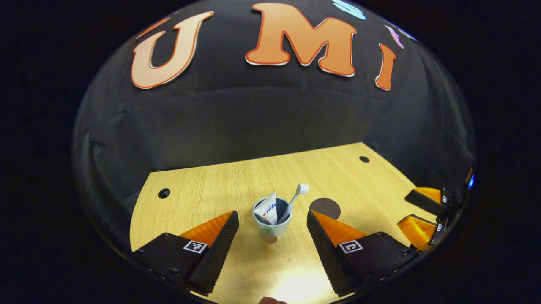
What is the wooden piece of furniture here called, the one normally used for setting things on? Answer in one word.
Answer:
Table
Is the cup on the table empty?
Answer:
No, there are items standing inside the cup.
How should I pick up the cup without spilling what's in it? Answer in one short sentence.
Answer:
Grip it gently around its sides and keep it upright as you lift.
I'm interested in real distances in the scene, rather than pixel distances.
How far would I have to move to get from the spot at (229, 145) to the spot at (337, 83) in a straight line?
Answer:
roughly 20 in
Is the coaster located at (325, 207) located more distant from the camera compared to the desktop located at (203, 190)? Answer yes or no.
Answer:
No.
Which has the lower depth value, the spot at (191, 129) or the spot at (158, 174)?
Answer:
The spot at (191, 129) is closer to the camera.
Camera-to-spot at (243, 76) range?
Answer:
About 13 in from the camera.
